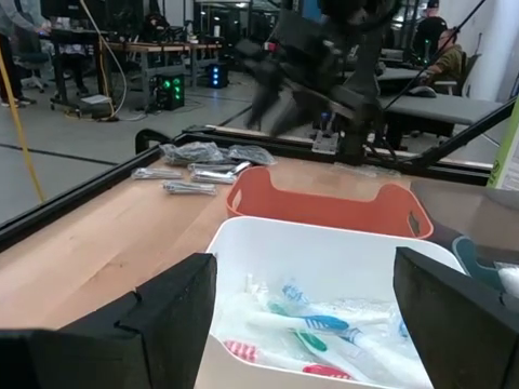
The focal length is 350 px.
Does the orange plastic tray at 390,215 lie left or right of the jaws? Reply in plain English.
With the gripper as reference, the orange plastic tray at 390,215 sits to the right.
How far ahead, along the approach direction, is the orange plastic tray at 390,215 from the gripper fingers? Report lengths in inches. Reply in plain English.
Looking down the gripper's axis, the fingertips are behind the orange plastic tray at 390,215 by 11.9 inches.
